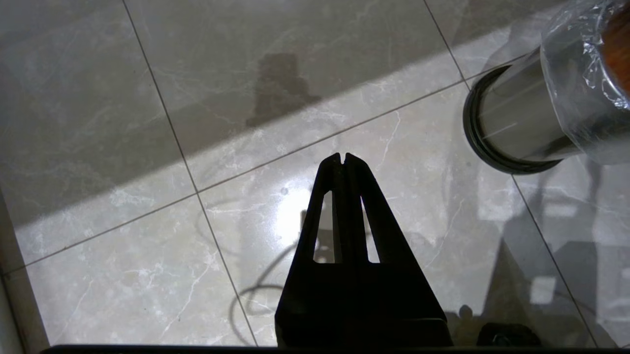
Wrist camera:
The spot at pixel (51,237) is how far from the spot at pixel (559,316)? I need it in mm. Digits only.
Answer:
1020
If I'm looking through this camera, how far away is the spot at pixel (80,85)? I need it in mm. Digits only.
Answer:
681
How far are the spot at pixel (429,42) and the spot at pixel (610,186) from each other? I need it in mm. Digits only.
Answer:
471
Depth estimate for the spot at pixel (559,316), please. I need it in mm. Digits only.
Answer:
620
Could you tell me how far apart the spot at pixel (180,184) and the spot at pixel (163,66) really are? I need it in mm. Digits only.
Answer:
260
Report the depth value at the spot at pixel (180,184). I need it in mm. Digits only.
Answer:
655
